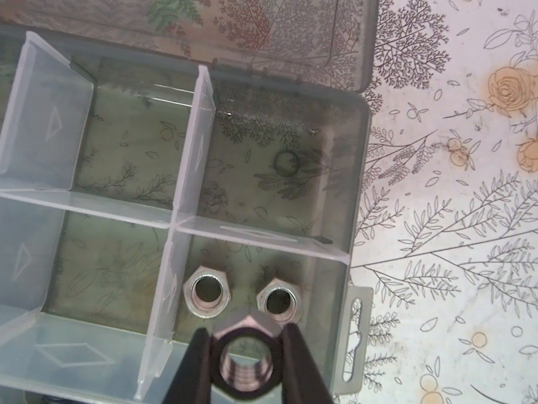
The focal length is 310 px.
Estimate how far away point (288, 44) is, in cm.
19.0
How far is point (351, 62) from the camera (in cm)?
19.0
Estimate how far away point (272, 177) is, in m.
0.182
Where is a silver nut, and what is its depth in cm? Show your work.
Pixel: (205, 303)
Edge pixels: (190, 311), (225, 273)
Apparent size = √((225 − 190)² + (311 − 273)²) = 52 px
True size ≈ 2.6 cm
Distance from the camera = focal length × true size / apparent size = 310 × 2.6 / 52 = 15.5 cm
